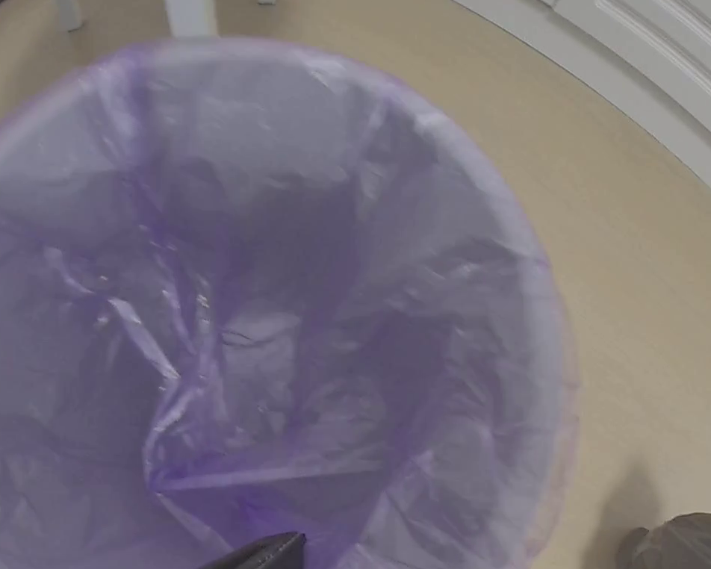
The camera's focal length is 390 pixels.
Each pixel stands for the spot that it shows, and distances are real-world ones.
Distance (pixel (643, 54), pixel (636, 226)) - 281 millimeters
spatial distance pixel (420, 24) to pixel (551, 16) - 209 millimeters
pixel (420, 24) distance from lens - 575 millimeters
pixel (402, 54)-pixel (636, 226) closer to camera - pixel (636, 226)
